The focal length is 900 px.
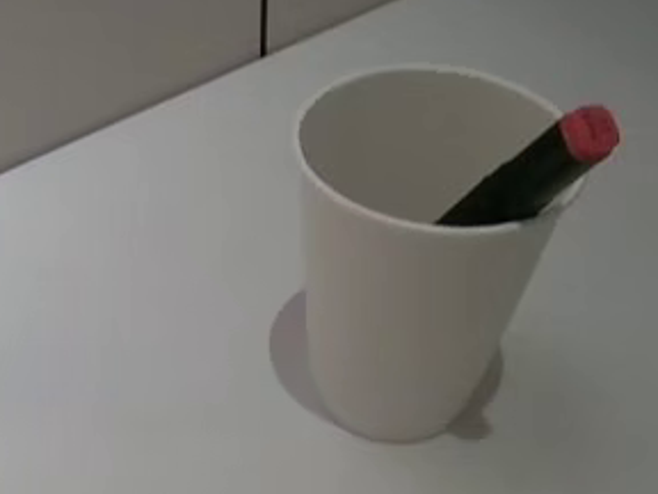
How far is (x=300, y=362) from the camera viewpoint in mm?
359

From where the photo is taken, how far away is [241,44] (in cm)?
53.0

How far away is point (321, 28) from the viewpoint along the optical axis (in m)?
0.57

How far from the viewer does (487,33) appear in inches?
22.72

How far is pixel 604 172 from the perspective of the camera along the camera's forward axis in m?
0.48

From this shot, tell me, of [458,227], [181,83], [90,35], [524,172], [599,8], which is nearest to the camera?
[524,172]

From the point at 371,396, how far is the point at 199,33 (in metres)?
0.27

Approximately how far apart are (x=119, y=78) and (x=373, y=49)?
0.16 m

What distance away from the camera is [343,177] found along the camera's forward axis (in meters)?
0.32

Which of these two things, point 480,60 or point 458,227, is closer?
point 458,227

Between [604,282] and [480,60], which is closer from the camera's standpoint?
[604,282]

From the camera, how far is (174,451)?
1.045 ft

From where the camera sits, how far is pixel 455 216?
0.27 m

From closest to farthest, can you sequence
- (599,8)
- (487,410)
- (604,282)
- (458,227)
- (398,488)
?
(458,227), (398,488), (487,410), (604,282), (599,8)

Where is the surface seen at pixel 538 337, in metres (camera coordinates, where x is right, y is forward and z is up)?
(0.084, 0.382, -0.038)

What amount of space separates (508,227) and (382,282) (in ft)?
0.13

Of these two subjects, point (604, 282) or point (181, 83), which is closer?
point (604, 282)

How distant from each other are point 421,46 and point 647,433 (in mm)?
287

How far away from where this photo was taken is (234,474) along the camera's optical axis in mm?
315

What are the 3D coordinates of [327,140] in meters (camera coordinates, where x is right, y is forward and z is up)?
(-0.001, 0.306, 0.034)

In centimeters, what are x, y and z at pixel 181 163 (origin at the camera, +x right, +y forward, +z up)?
(-7.4, 45.3, 4.1)

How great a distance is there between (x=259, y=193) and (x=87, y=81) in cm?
11.0

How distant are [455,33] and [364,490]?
34.0 centimetres
